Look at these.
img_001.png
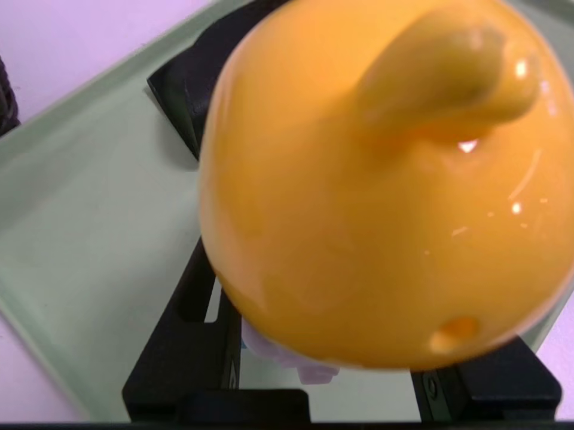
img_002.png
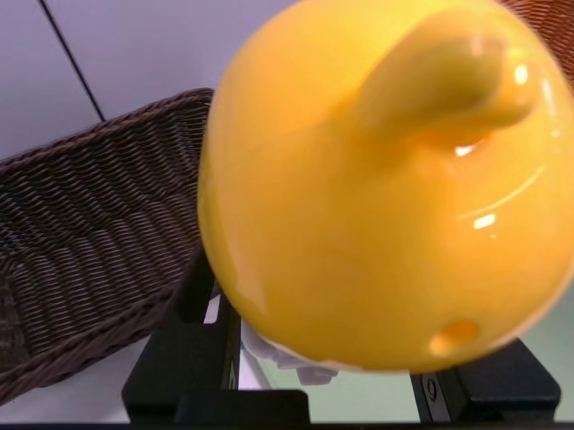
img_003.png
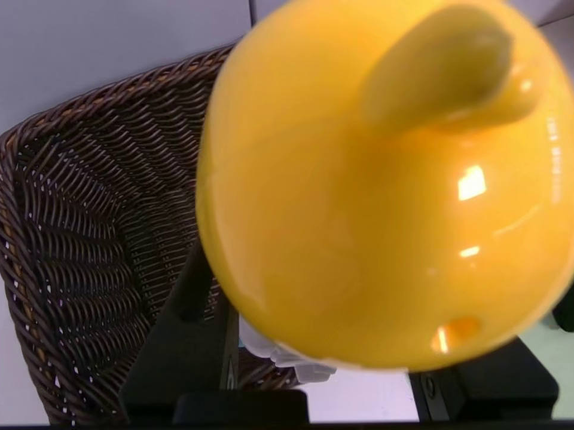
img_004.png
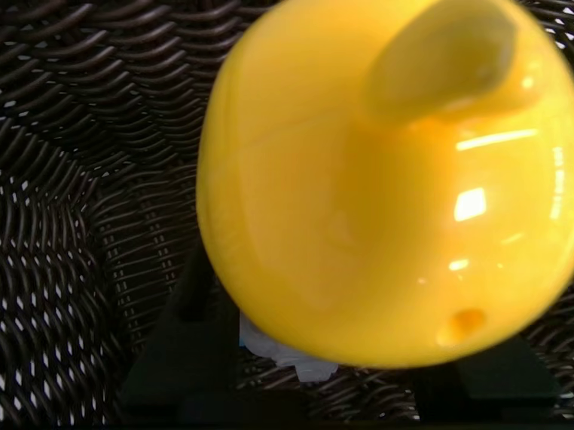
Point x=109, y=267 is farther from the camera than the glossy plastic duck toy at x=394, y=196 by 10.8cm.
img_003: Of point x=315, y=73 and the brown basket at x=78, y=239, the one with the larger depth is the brown basket at x=78, y=239.
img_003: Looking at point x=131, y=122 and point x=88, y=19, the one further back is point x=131, y=122.
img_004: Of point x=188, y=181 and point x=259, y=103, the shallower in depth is point x=259, y=103.
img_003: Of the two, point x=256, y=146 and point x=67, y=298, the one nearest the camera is point x=256, y=146.
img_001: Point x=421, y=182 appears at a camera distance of 6.1cm.
